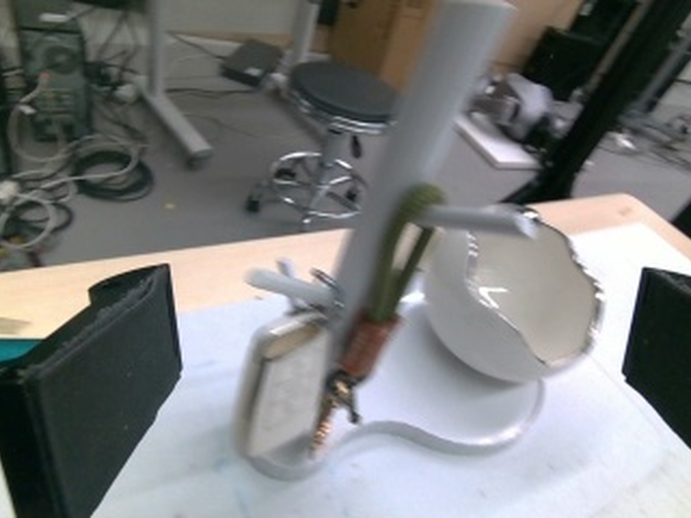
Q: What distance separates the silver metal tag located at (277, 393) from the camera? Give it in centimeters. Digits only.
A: 19.9
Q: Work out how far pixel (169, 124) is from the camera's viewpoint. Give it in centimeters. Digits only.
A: 160.0
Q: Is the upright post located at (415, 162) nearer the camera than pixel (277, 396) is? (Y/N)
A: Y
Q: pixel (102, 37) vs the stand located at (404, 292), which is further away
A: pixel (102, 37)
